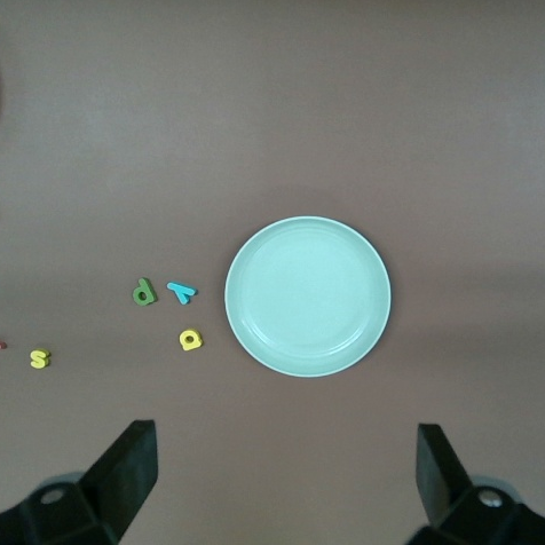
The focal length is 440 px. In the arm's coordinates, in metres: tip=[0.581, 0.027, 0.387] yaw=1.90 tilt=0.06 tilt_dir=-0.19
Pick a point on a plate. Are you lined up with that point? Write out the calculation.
Plate: at (308, 286)
Spot straight below the gripper: (317, 268)
Gap right in the picture ~ -0.010 m
Gap up in the picture ~ -0.023 m
Picture right, in the arm's axes = (cos(yaw), sin(yaw)) = (cos(1.90), sin(1.90)) = (-0.323, 0.946)
Picture up, in the arm's axes = (-sin(yaw), cos(yaw)) = (-0.946, -0.323)
Move = gap right * picture right + gap up * picture up = -0.010 * (-0.323, 0.946) + (-0.023) * (-0.946, -0.323) = (0.025, -0.002) m
New position = tip + move = (0.581, 0.027) + (0.025, -0.002) = (0.606, 0.025) m
Distance to move = sqrt(0.025**2 + (-0.002)**2) = 0.025 m
Lined up (within 0.02 m)? 0.025 >= 0.02, so no
